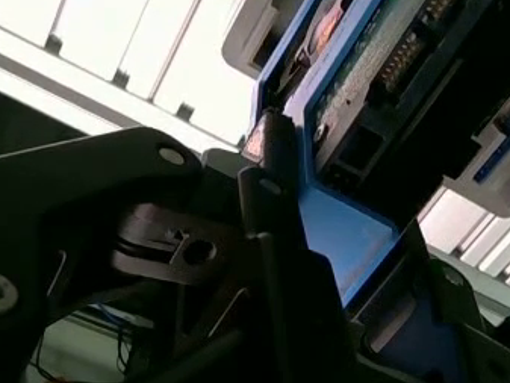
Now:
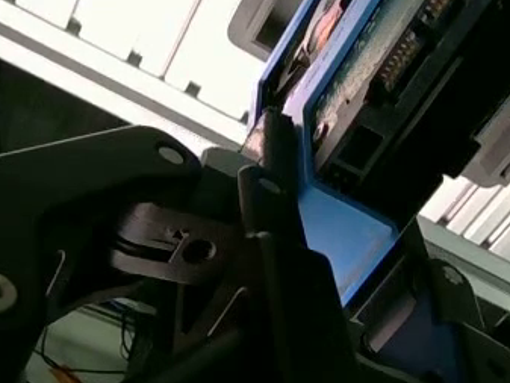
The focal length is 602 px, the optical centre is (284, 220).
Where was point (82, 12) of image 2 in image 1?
[62, 29]
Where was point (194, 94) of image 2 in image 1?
[186, 118]
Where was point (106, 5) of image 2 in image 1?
[90, 19]
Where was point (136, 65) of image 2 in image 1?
[123, 87]
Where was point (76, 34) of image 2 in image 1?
[56, 52]
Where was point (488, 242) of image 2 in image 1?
[504, 274]
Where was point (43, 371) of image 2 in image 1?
out of view
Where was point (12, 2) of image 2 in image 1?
out of view
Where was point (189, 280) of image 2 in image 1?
on the gripper
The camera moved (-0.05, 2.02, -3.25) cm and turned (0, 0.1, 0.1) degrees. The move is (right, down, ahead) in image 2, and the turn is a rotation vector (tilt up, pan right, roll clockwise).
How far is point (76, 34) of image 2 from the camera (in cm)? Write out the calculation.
Match in image 1: (56, 52)
Lens distortion: small
Corrected for the turn = (56, 52) rotated by (0, -0.1, -0.1) degrees = (55, 52)
Parallax in x = 55 - 76 = -21 px
Pixels from centre = 55 - 284 = -229 px
Depth = (focal length * move right - pixels from centre * move ahead) / parallax = (602 * (-0.05) - (-229) * (-3.25)) / (-21) = (-30.1 - 744.25) / (-21) = -774.35 / (-21) = 36.9 cm
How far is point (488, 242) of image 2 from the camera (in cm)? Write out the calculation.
Match in image 1: (504, 274)
Lens distortion: small
Corrected for the turn = (504, 274) rotated by (0, -0.1, -0.1) degrees = (503, 274)
Parallax in y = 274 - 242 = 32 px
Pixels from centre = 274 - 220 = 54 px
Depth = (focal length * move down - pixels from centre * move ahead) / parallax = (602 * 2.02 - 54 * (-3.25)) / 32 = (1216.04 - (-175.5)) / 32 = 1391.54 / 32 = 43.5 cm
